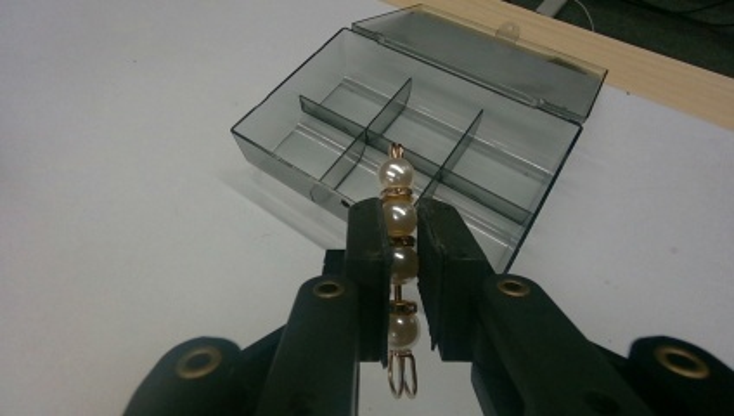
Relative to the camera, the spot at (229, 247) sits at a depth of 243 mm.
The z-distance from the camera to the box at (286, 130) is 282 mm.
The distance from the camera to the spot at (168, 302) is 225 mm.
